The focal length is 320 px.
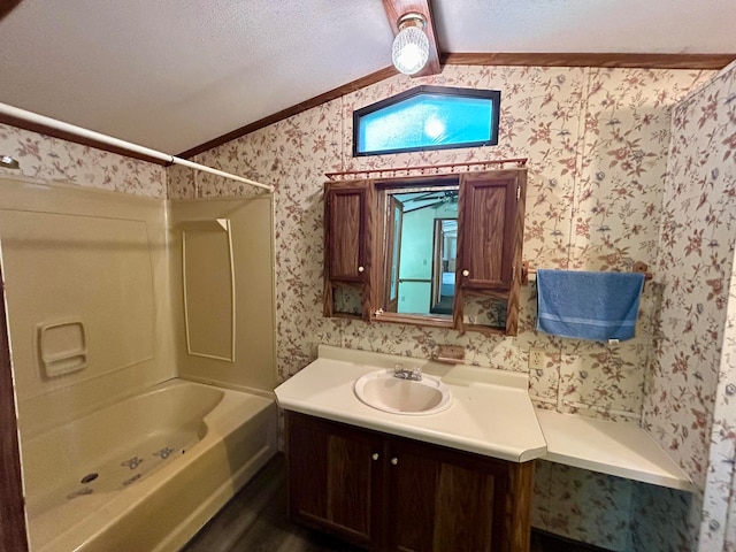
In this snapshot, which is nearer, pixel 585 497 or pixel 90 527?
pixel 90 527

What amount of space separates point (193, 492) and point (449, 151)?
85.0 inches

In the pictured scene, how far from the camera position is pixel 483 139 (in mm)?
1603

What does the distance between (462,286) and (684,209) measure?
88 centimetres

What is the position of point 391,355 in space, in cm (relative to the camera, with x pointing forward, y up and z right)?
(182, -46, 13)

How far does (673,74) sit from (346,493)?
2304 mm

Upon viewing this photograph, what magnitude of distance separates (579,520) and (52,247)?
3.07 metres

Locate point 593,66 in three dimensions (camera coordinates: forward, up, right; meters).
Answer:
(1.42, 0.93, 1.00)

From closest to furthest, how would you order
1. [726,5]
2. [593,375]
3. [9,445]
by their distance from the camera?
[9,445], [726,5], [593,375]

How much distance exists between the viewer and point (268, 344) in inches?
84.0

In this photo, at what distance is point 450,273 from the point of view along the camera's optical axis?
1.63m

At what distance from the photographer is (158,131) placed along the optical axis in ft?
6.13

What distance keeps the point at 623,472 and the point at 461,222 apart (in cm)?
116

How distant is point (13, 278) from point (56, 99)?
89cm

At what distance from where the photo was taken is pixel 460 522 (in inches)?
50.1

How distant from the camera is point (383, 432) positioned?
53.2 inches

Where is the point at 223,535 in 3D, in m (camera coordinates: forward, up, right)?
(1.61, -1.31, -0.73)

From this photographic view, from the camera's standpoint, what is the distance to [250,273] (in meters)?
2.14

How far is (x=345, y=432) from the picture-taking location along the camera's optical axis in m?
1.42

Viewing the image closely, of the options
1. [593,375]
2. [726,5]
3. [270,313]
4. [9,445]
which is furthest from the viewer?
[270,313]

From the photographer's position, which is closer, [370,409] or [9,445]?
[9,445]

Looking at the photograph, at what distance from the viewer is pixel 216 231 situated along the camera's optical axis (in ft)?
7.24

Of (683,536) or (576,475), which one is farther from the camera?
(576,475)
